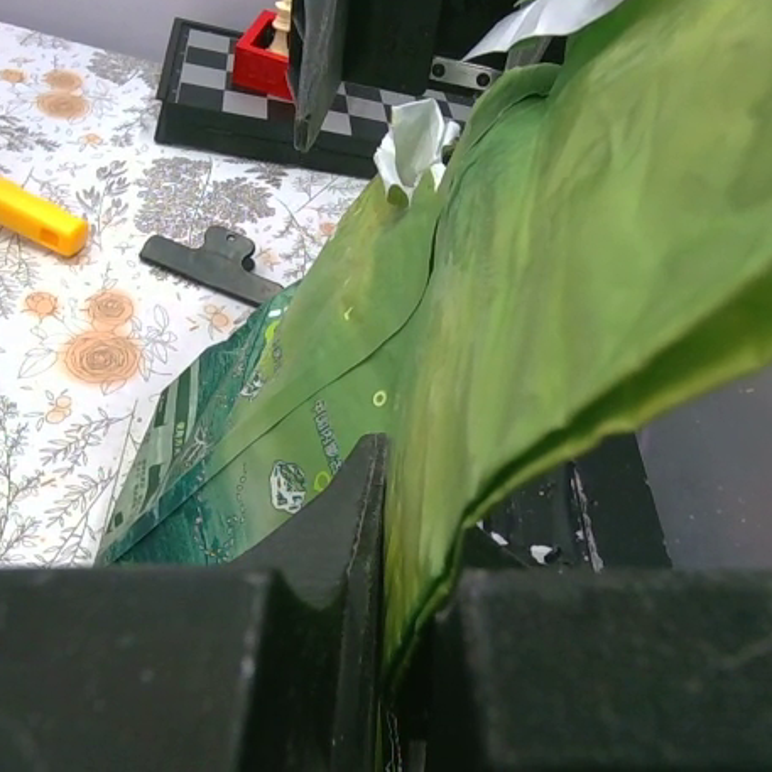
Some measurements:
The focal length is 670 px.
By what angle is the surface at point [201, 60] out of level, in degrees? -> 1 deg
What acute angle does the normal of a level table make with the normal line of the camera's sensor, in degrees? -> 43 deg
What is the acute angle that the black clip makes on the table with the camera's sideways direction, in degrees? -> 17 deg
